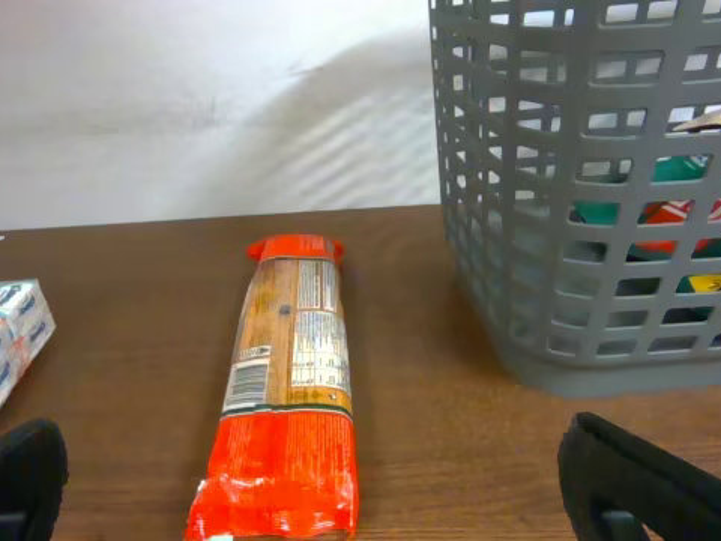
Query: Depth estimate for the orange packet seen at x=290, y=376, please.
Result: about 308 mm
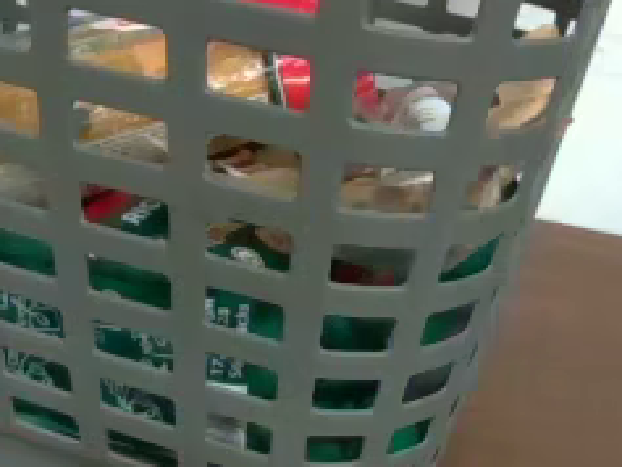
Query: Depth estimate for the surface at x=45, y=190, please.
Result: about 237 mm
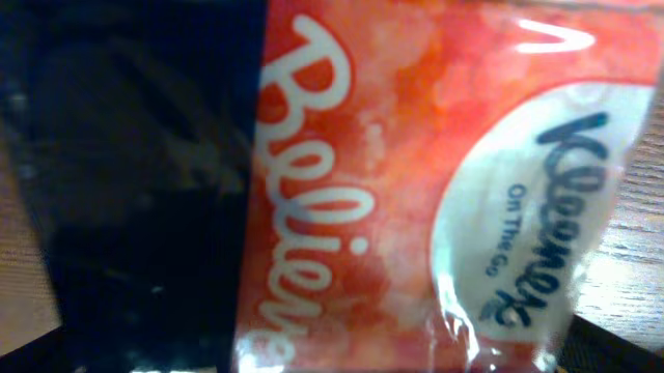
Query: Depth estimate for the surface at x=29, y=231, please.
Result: about 107 mm
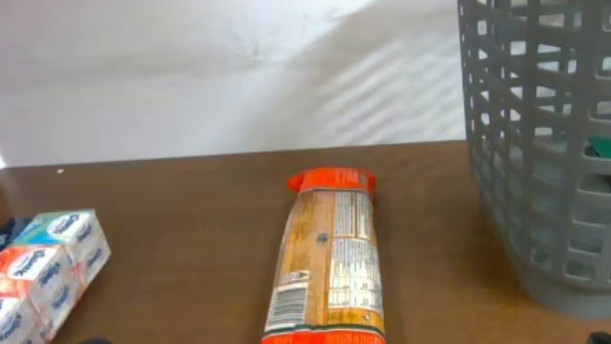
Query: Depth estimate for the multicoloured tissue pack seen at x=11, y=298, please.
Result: about 319 mm
